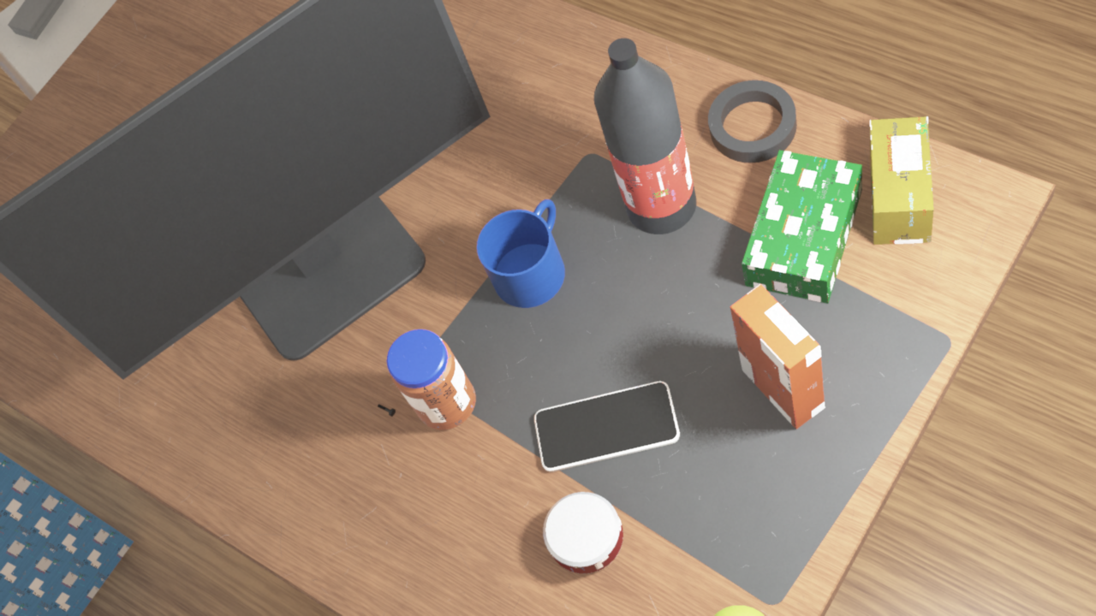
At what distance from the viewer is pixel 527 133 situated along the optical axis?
5.954 ft

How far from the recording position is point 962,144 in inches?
99.37

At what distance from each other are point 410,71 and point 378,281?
28.6cm

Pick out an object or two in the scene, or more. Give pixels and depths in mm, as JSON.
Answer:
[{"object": "box", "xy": [802, 226], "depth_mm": 1603}]

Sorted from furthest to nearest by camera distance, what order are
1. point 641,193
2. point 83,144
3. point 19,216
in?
point 83,144, point 641,193, point 19,216

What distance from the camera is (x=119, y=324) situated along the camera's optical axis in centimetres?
160.5

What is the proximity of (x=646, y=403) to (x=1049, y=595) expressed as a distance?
2.989 feet

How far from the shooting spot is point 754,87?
174.6 cm

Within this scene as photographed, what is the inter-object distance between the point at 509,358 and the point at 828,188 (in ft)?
1.396

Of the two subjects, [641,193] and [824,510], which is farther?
[641,193]

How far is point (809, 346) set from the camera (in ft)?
4.652

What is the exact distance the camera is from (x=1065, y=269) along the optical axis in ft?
7.783

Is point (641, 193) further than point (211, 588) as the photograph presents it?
No

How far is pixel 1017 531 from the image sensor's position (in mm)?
2186

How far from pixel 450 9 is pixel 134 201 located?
2.055ft

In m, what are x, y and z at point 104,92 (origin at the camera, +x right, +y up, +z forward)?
(-0.640, 0.310, 2.001)

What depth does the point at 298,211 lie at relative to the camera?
165.3 centimetres

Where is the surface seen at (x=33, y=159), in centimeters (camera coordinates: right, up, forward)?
(-72.9, 21.1, 197.0)
